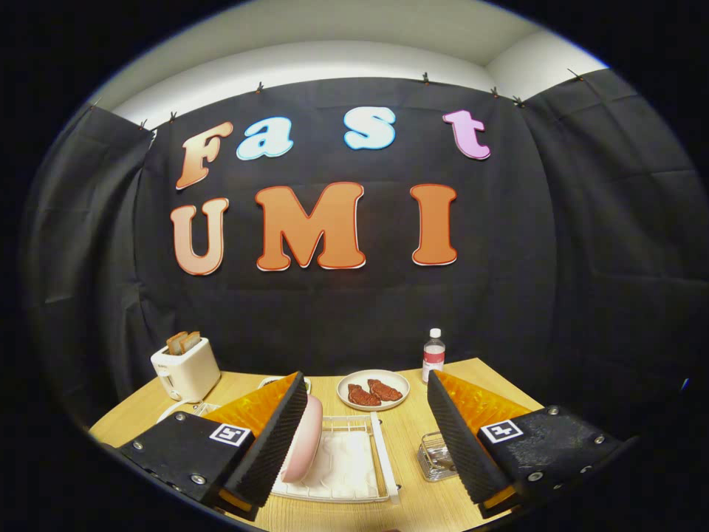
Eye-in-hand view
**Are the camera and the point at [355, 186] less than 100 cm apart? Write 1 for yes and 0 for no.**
1

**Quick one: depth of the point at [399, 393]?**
51.8 cm.

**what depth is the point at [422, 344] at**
71.7 cm.

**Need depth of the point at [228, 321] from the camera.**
72.6 cm.

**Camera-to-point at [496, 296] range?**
70.9 cm.

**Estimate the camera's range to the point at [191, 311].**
72.7 cm.

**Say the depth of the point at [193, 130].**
69.7 cm.

